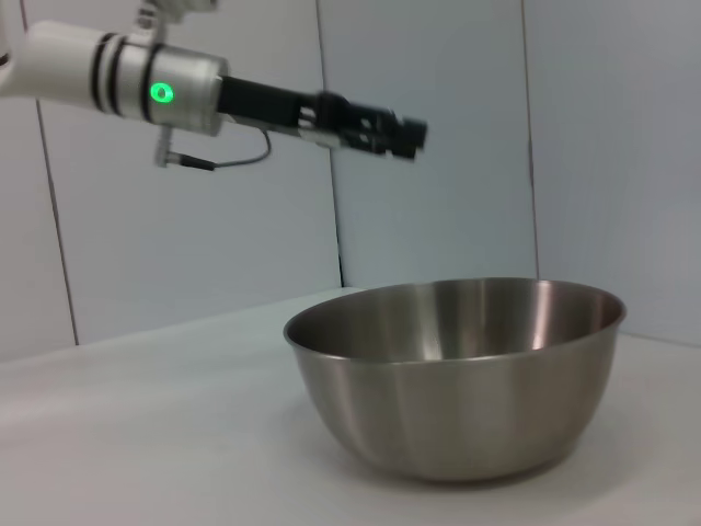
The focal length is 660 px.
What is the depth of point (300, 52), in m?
0.992
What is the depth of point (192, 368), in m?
0.699
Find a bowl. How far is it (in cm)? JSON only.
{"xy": [466, 380], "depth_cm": 34.7}
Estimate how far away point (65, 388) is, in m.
0.671
